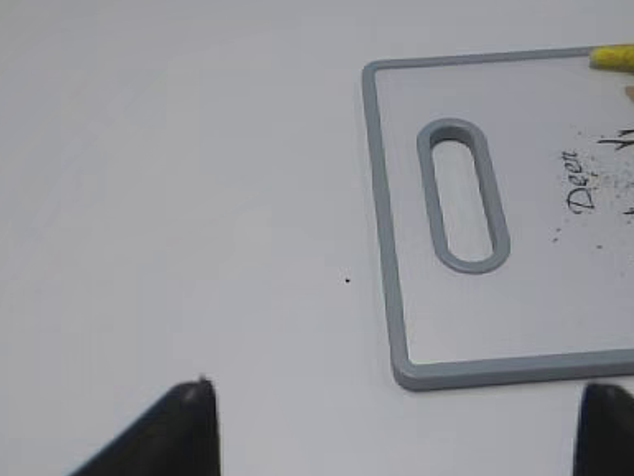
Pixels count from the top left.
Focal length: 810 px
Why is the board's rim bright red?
The board's rim is actually grey, not red.
Tell me the distance between the camera and the board at 544,335. Give it in cm.
Roughly 37.7 cm.
distance from camera to the surface at 0,96? Give it in cm.
Roughly 51.4 cm.
Please tell me the depth of the surface at 601,33 as seen from the camera. Give it in cm.
Roughly 51.7 cm.
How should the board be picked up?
Grip it by the handle slot.
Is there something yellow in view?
Yes, at the upper right.
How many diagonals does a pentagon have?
A pentagon has five diagonals.
